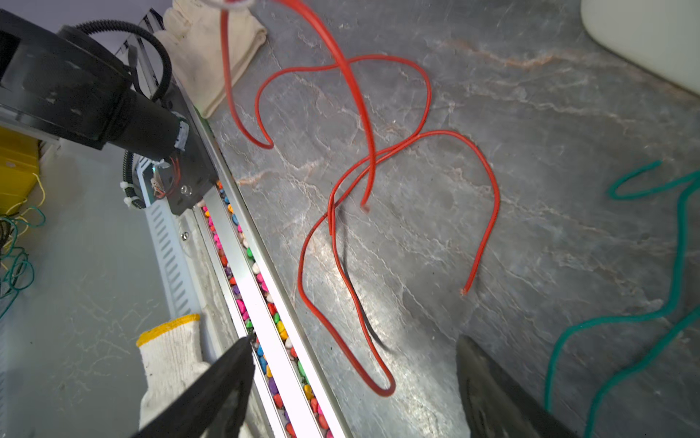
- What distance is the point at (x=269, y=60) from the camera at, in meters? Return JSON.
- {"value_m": 0.301}
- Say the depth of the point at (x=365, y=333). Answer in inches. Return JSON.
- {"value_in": 7.3}
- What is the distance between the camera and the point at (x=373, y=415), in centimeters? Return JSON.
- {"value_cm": 17.4}
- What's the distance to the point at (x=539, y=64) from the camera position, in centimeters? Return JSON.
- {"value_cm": 18.2}
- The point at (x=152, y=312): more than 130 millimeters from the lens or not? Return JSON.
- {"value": true}
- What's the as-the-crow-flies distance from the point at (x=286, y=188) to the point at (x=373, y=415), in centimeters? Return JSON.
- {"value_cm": 19.2}
